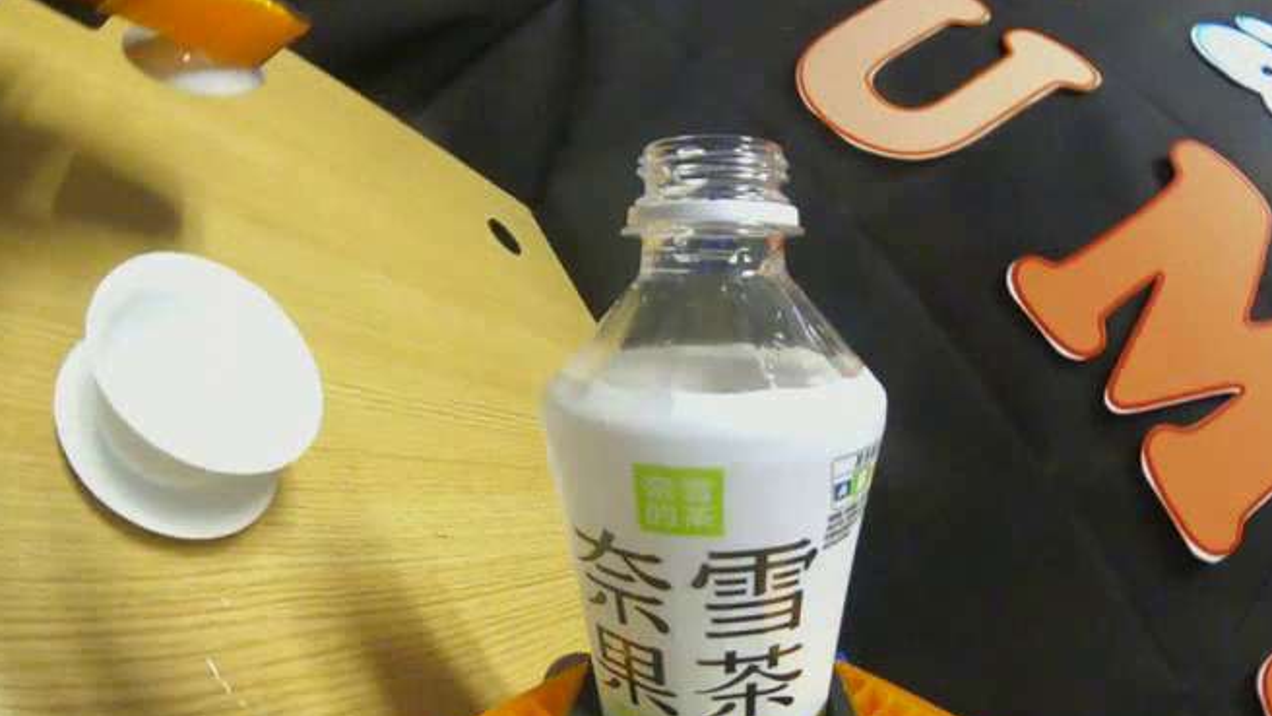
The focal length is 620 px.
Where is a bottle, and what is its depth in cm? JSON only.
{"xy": [714, 400], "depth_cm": 8.4}
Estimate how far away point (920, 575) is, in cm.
47.5
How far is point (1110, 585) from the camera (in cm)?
40.3
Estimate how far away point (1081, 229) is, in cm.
45.7
